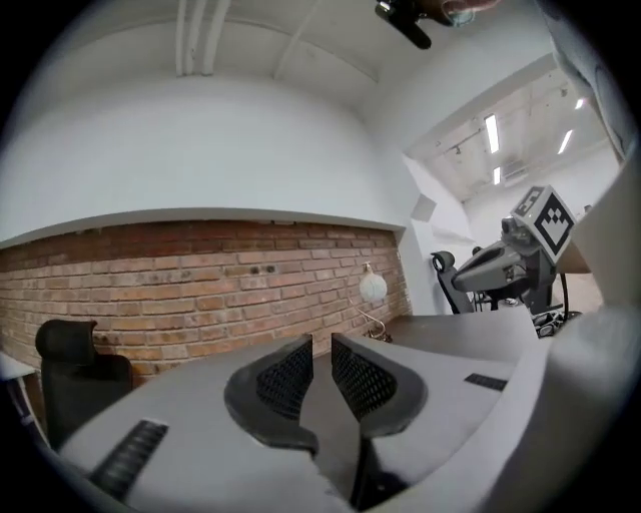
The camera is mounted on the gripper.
which is deeper the spot at pixel (297,127) or the spot at pixel (187,235)
The spot at pixel (297,127)
Estimate the camera's range to the brick wall at (199,281).
About 52 cm
Depth reading at the spot at pixel (381,328)?
About 88 cm
Which sits in front relative to the camera, the spot at pixel (442,226) or the spot at pixel (411,148)?
The spot at pixel (411,148)
Depth comparison between the spot at pixel (431,320) and the spot at pixel (239,268): which is farther?
The spot at pixel (431,320)
how far apart the spot at pixel (442,226) and the brick wall at (199,281)
About 257 cm
